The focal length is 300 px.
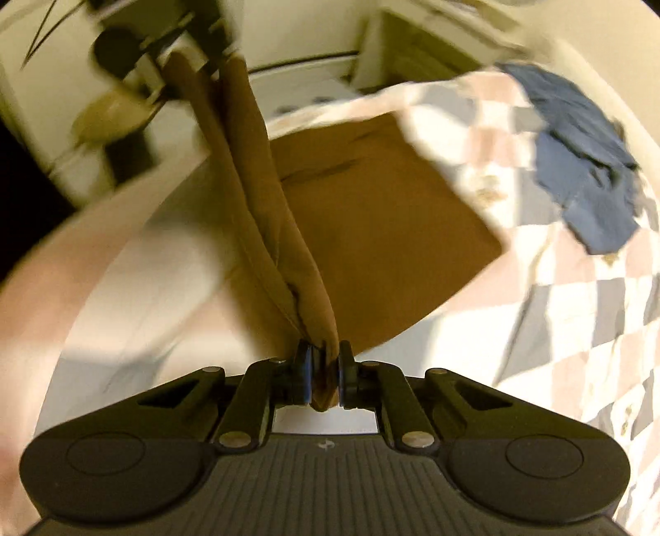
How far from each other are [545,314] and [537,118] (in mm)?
508

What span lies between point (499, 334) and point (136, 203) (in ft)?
1.42

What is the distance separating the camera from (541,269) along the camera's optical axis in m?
0.39

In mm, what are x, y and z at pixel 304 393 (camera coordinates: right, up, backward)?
(-8, -37, -92)

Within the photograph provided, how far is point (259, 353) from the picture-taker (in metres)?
0.23

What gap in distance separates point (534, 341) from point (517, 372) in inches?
2.24

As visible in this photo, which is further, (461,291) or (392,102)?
(392,102)

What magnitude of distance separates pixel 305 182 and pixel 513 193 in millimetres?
357

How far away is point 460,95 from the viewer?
520mm

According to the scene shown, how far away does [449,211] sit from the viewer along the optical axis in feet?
1.10

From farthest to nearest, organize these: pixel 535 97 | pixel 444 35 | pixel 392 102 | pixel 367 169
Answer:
1. pixel 444 35
2. pixel 535 97
3. pixel 392 102
4. pixel 367 169

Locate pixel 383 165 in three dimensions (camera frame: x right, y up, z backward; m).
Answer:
(0.066, 0.135, -0.345)

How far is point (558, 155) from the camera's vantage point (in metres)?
0.48

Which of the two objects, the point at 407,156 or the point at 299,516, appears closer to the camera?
the point at 299,516

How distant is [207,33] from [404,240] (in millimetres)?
261

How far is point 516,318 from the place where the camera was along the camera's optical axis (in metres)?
0.34

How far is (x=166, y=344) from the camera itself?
0.728 feet

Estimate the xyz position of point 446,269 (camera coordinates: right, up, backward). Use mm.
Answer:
(123, 10, -303)

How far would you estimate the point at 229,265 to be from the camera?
0.26m

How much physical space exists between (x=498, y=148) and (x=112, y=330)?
2.073 feet

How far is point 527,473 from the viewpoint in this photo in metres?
0.04

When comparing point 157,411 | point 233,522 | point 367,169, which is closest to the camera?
point 233,522
